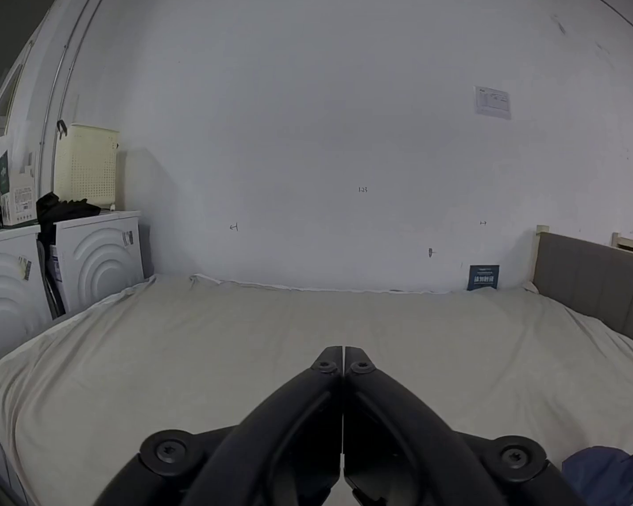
Query: Which object, the spot at pixel <426, 323> or the spot at pixel <149, 160>, has more distance to the camera?
Result: The spot at pixel <149, 160> sits farther back.
Query: What is the depth value of the spot at pixel <439, 232> in centimetres? Roughly is fine.
Result: Close to 109 cm.
Query: Give me the depth of the spot at pixel <237, 235>. Give it in centimetres. Roughly is fine.
Result: Somewhere near 126 cm.
